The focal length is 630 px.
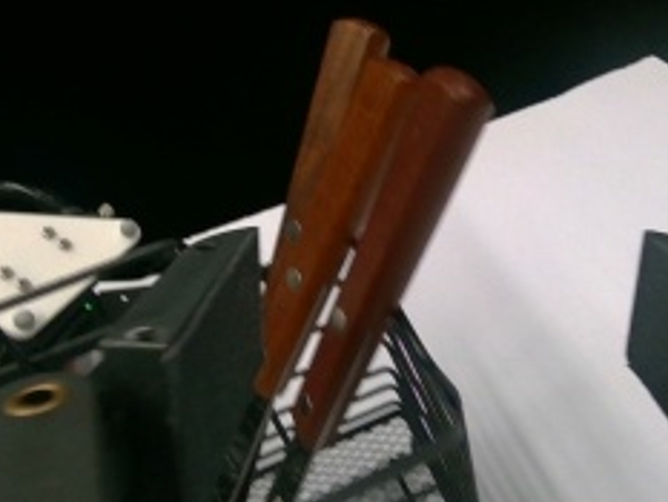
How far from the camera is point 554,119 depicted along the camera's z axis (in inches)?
16.71

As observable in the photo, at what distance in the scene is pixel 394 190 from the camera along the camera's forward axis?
0.130 metres

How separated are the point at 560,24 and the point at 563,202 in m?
0.862

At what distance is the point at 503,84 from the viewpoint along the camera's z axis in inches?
44.87

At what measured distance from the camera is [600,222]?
34.7cm

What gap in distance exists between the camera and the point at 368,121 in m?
0.148

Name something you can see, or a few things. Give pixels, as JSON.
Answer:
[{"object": "handles", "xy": [368, 210]}]

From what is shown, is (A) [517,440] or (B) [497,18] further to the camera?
(B) [497,18]

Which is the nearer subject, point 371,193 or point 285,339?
point 371,193

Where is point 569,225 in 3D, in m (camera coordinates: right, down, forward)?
(0.137, -0.015, 0.352)

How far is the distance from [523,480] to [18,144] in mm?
969

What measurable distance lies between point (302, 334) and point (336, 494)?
46 millimetres

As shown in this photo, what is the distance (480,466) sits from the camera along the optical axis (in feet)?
0.874

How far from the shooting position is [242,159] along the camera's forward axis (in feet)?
3.625

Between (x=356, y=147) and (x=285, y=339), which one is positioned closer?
(x=356, y=147)

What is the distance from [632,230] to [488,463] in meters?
0.160

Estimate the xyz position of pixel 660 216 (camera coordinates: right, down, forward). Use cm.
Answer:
(18.6, -1.9, 33.9)

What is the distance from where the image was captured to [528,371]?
0.293 m
